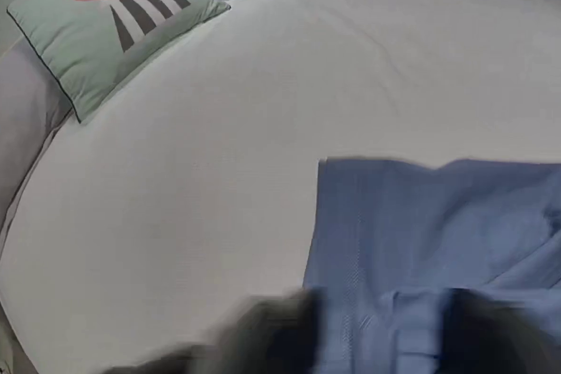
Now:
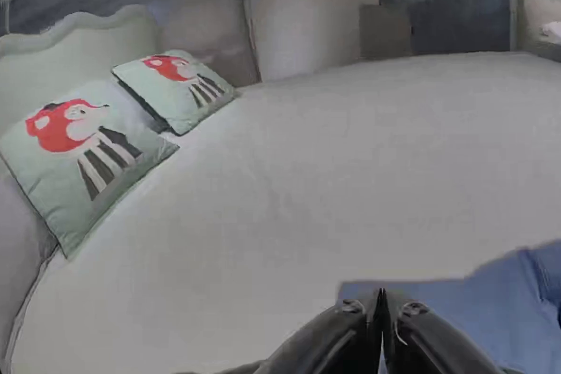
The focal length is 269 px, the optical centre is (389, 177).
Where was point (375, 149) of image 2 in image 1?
[490, 40]
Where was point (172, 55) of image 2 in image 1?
out of view
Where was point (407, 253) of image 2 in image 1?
[560, 142]
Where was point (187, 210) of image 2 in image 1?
[263, 57]
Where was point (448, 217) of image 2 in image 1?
out of view
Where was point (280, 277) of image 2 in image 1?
[432, 137]
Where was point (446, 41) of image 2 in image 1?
out of view
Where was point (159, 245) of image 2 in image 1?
[225, 93]
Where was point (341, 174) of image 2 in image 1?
[464, 52]
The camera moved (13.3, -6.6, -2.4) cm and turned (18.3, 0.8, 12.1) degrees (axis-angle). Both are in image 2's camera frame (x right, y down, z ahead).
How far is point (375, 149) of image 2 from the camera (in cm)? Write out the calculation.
In image 1: (490, 40)
Lens distortion: too large to triangulate
Depth by eye ≈ 42.5 cm
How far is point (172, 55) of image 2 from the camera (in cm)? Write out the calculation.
In image 1: out of view, so can't triangulate
Depth by eye ≈ 76.5 cm
